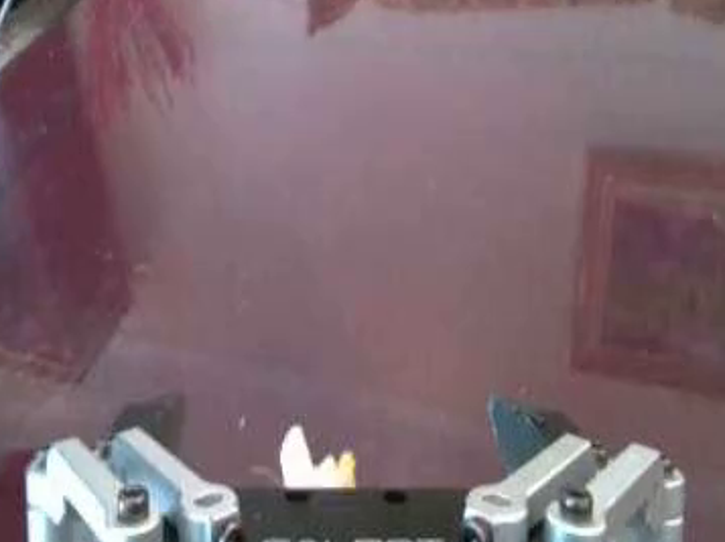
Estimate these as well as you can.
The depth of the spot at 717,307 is 293 mm.
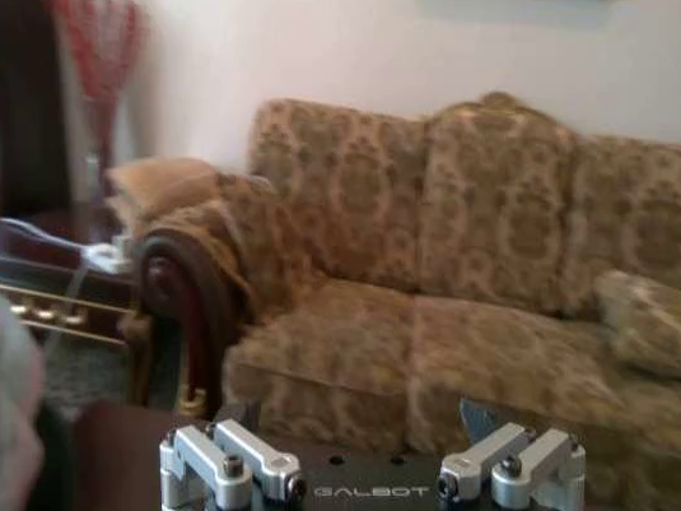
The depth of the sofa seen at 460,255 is 1657 mm.
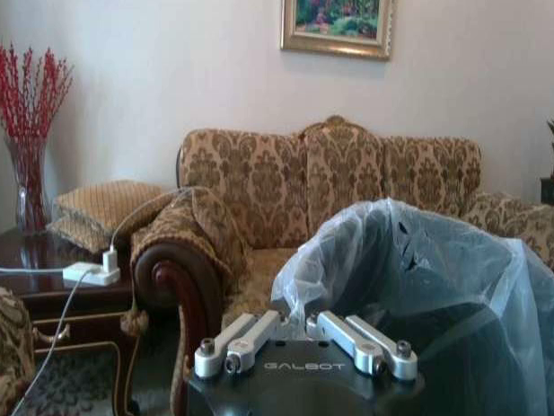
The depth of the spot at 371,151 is 1924 mm.
